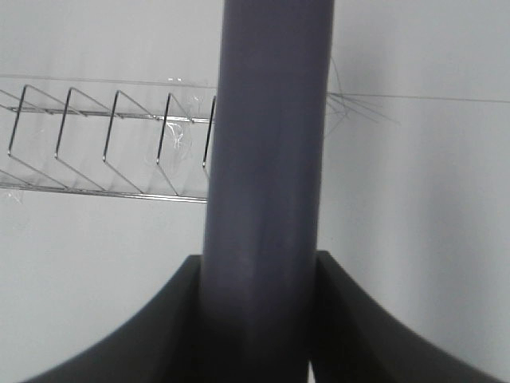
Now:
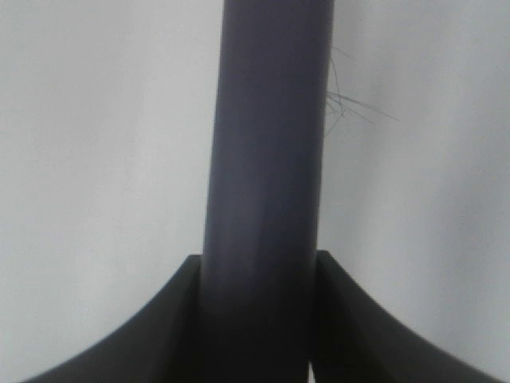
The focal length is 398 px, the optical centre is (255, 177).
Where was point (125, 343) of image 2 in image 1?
on the gripper
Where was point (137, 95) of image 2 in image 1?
[83, 318]
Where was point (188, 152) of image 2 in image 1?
hidden
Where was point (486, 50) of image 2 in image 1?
[339, 247]
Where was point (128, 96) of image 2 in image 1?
[77, 320]
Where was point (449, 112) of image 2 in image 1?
hidden
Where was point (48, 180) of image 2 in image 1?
out of view
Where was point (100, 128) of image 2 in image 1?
[55, 349]
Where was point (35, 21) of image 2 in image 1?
[12, 275]
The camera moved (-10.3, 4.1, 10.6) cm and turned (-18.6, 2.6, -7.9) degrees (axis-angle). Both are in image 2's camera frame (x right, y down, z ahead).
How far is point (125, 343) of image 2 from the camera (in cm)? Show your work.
In image 1: it moves with the camera, so can't triangulate
Depth by eye: about 7.2 cm
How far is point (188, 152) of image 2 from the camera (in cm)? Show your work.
In image 1: hidden, so can't triangulate
Depth by eye: about 28.9 cm
